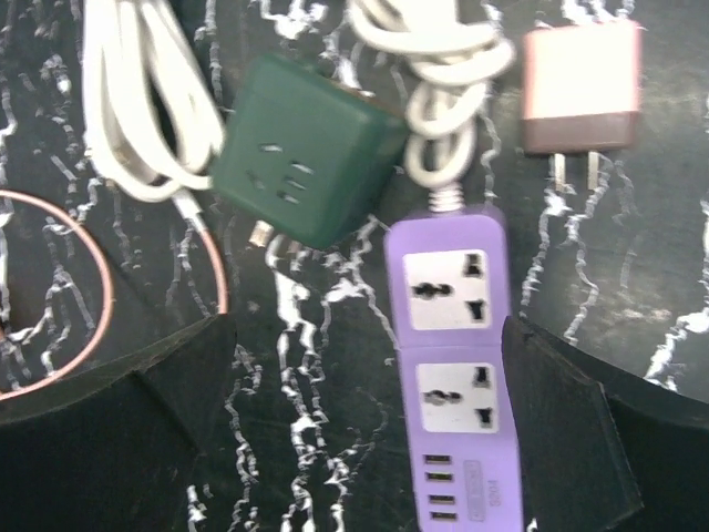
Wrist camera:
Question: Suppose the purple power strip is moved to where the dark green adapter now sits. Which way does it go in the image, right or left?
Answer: left

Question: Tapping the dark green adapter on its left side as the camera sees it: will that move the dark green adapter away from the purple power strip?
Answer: no

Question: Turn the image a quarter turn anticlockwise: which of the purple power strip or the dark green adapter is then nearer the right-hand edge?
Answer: the purple power strip

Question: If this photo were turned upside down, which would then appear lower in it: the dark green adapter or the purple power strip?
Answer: the dark green adapter

